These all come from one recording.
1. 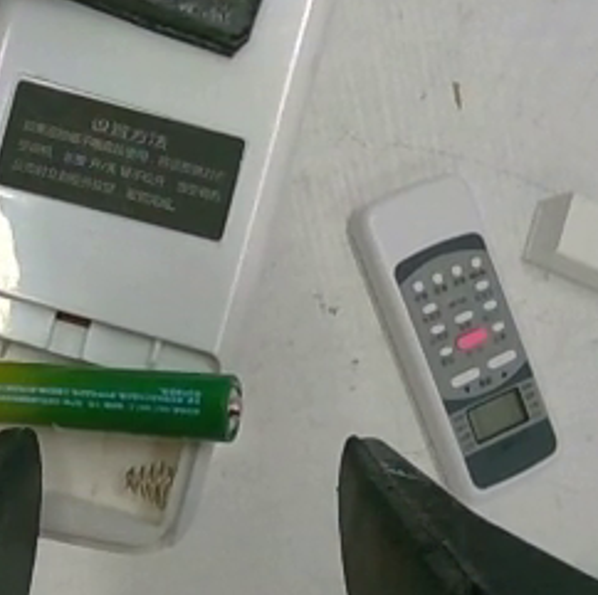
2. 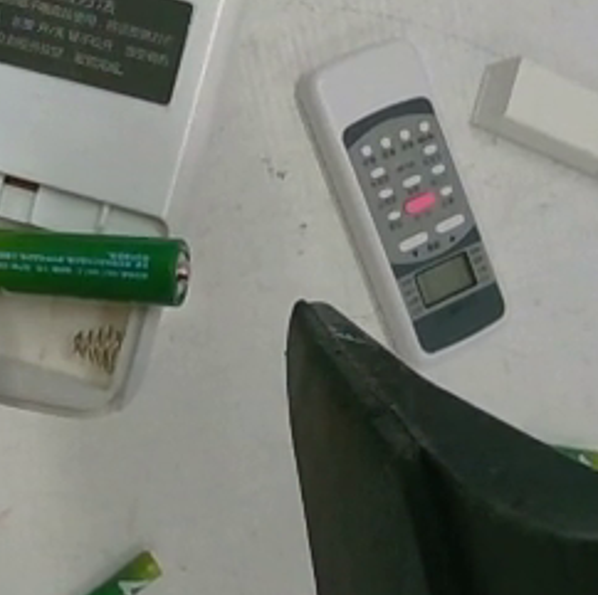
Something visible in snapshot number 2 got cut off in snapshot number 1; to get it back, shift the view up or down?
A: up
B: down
B
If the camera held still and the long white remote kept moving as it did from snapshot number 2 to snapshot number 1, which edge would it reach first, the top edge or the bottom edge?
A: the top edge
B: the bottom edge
B
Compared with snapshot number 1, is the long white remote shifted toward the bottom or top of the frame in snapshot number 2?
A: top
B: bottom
A
